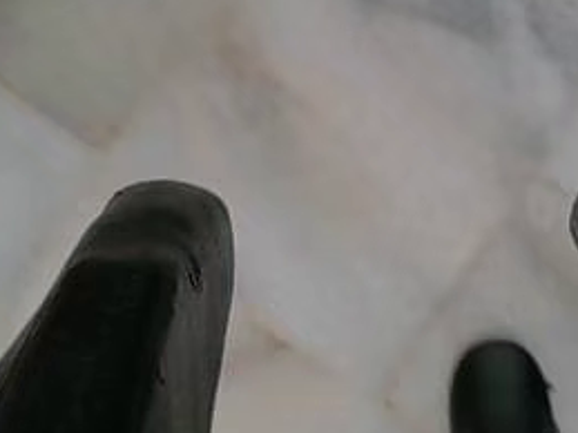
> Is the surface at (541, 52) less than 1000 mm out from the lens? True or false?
true
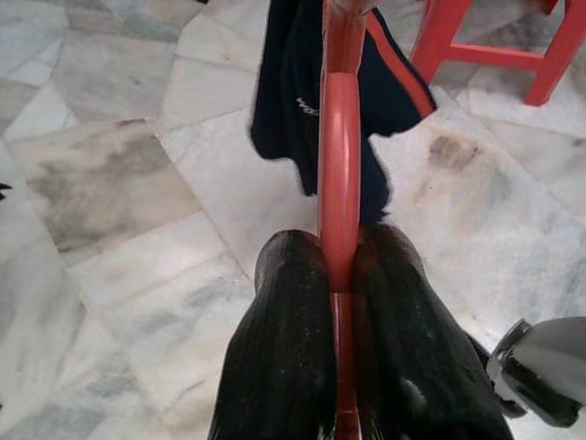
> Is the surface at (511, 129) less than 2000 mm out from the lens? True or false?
true
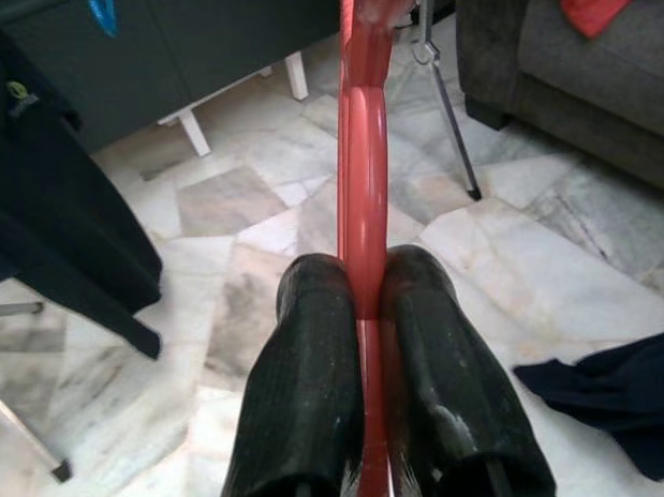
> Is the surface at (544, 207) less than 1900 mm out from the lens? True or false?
true
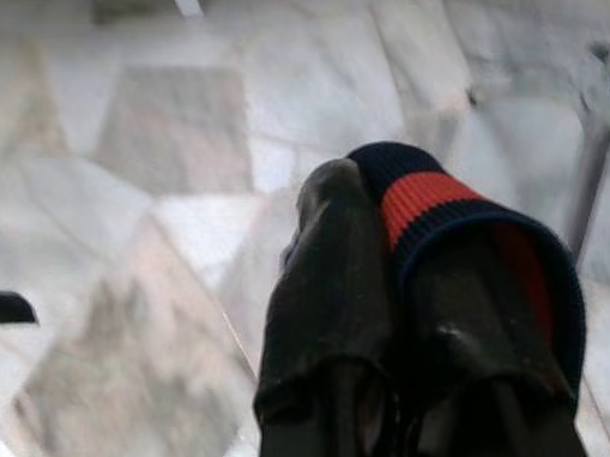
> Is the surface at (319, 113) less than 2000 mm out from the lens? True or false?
true
